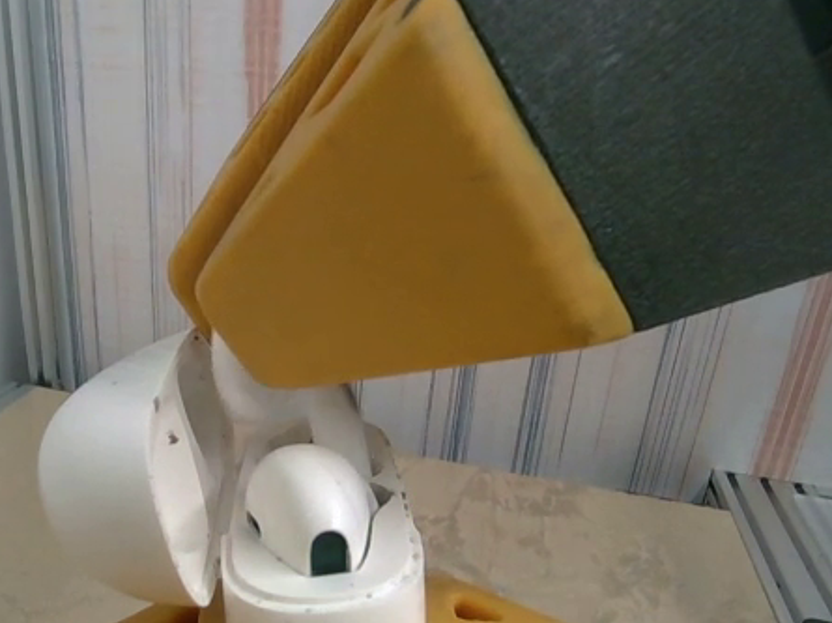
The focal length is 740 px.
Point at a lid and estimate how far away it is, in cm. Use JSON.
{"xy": [137, 461], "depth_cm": 7.3}
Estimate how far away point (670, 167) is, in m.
0.067
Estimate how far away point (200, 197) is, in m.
0.758
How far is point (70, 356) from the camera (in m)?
0.867
